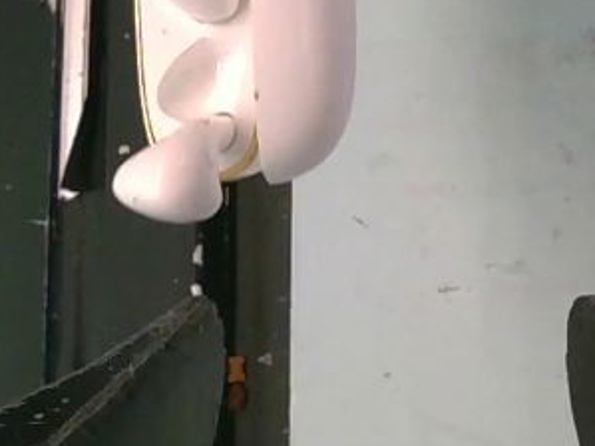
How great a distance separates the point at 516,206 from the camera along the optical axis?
0.944 ft

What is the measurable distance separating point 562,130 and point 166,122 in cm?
17.2

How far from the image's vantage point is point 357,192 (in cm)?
30.6

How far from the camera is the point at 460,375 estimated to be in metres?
0.290

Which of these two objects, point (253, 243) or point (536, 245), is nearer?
point (536, 245)

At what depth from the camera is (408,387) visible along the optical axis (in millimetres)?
295

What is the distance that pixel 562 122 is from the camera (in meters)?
0.285

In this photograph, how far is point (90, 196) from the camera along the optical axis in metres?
0.336

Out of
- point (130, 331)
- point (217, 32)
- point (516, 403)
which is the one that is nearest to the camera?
point (217, 32)

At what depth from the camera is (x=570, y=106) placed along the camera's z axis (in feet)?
0.933

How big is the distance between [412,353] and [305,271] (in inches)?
1.90

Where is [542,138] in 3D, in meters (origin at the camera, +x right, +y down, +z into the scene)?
(0.084, -0.029, 0.287)

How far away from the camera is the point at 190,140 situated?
142 millimetres

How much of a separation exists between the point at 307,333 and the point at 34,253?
11.1 centimetres

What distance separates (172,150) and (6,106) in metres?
0.231

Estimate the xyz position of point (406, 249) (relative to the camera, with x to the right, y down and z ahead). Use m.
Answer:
(0.039, 0.009, 0.299)

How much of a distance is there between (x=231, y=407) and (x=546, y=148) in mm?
150

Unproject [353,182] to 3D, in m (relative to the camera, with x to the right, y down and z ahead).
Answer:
(0.021, -0.015, 0.307)

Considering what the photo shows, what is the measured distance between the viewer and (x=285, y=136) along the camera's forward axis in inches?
5.35

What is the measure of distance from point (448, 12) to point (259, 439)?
17.1 centimetres

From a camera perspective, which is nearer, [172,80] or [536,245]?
[172,80]

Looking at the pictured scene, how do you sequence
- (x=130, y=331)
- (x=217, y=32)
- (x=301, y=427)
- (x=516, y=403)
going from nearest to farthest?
(x=217, y=32)
(x=516, y=403)
(x=301, y=427)
(x=130, y=331)
